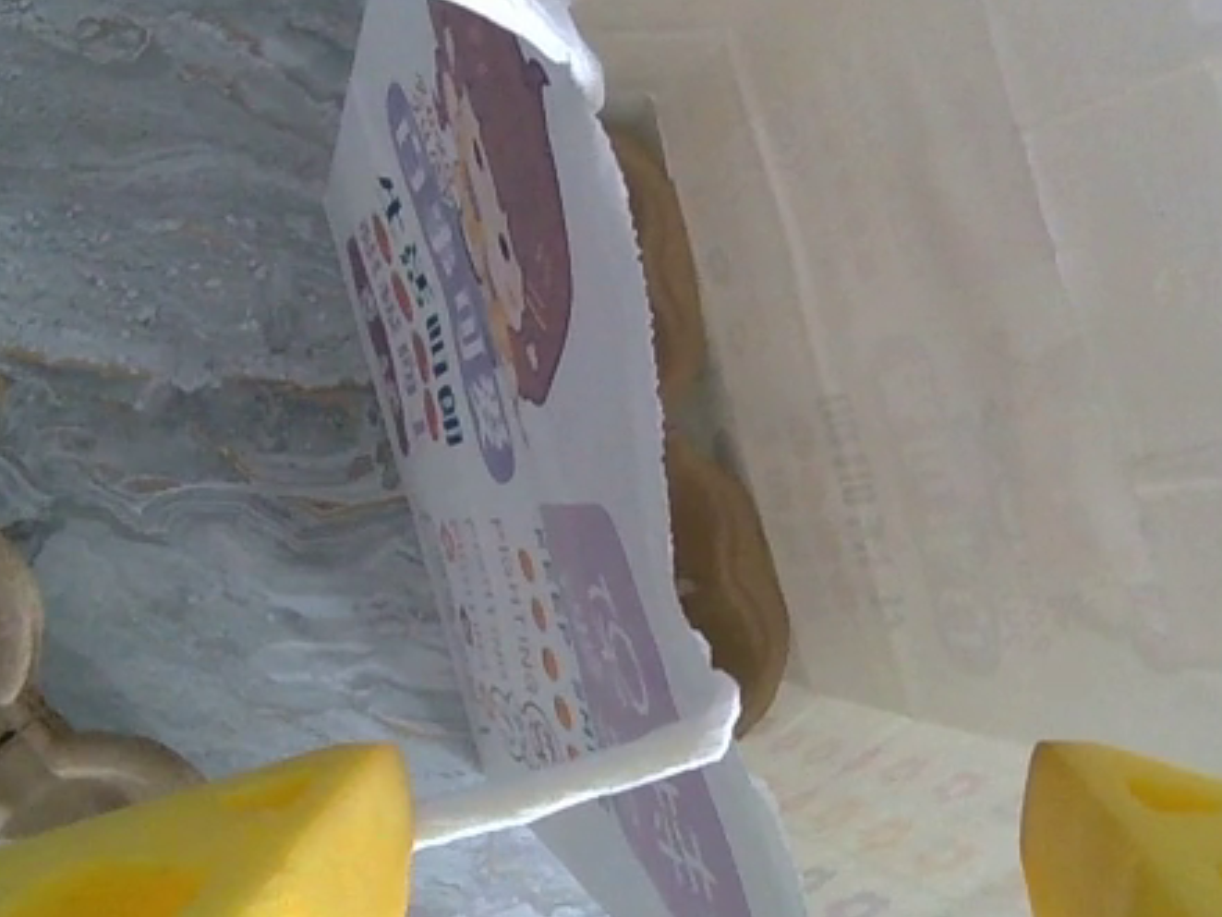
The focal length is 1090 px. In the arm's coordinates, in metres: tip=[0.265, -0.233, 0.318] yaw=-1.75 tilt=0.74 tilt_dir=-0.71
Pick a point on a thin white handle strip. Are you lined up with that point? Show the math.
Thin white handle strip: at (505, 804)
Spot straight below the gripper: (341, 647)
Error right in the image ≈ -0.006 m (measured in the arm's xy plane; from this camera angle, the point appears right of the landing spot)
Error up in the image ≈ -0.008 m
Image right, in the arm's axes = (cos(yaw), sin(yaw)) = (cos(-1.75), sin(-1.75)) = (-0.178, -0.984)
Image up, in the arm's axes = (-sin(yaw), cos(yaw)) = (0.984, -0.178)
Move = error right * image right + error up * image up = -0.006 * (-0.178, -0.984) + (-0.008) * (0.984, -0.178) = (-0.007, 0.007) m
Goal = tip + move = (0.265, -0.233) + (-0.007, 0.007) = (0.258, -0.226) m
Distance to move = sqrt((-0.007)^2 + 0.007^2) = 0.010 m
Lined up (within 0.02 m)? 0.010 < 0.02, so yes
